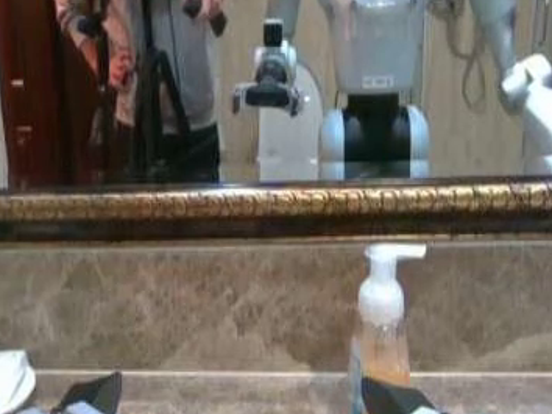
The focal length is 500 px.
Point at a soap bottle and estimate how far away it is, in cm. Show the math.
Pixel: (378, 355)
Edge pixels: (351, 341), (407, 348)
Size in the image = sqrt((407 - 351)^2 + (348 - 341)^2) = 56 px
Actual size ≈ 4.4 cm
Distance = focal length * actual size / size in the image = 500 * 4.4 / 56 = 39.3 cm
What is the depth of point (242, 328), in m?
0.519
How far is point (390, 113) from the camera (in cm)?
100.9
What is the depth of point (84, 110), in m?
1.617
